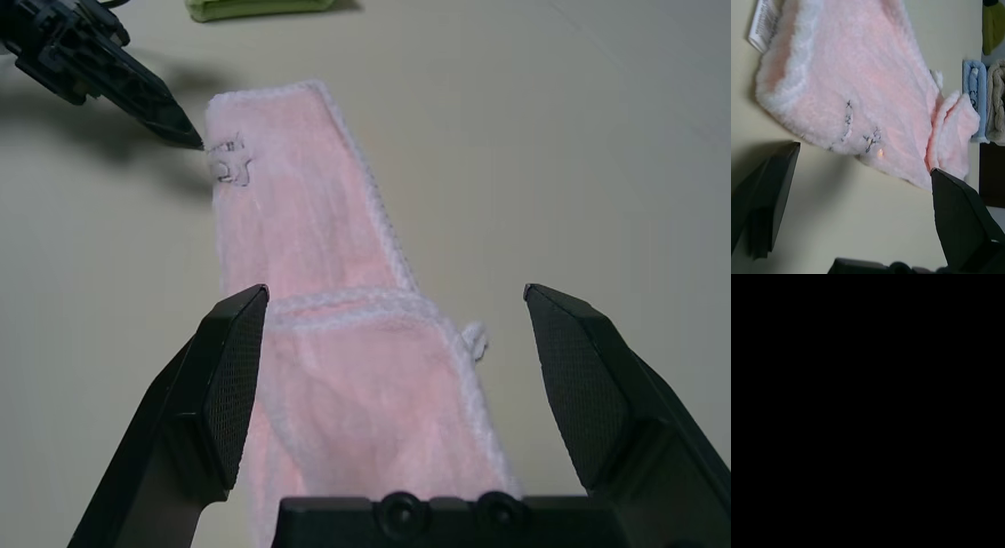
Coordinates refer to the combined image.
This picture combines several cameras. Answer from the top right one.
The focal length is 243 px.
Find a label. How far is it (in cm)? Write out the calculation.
Pixel: (762, 23)
Opposite edges: (751, 21), (775, 27)
Span in the image = sqrt((775 - 751)^2 + (27 - 21)^2) = 25 px
Actual span ≈ 1.2 cm
Depth = focal length * actual span / span in the image = 243 * 1.2 / 25 = 11.7 cm
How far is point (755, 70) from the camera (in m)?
0.111
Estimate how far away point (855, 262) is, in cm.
6.5
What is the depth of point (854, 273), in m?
0.061
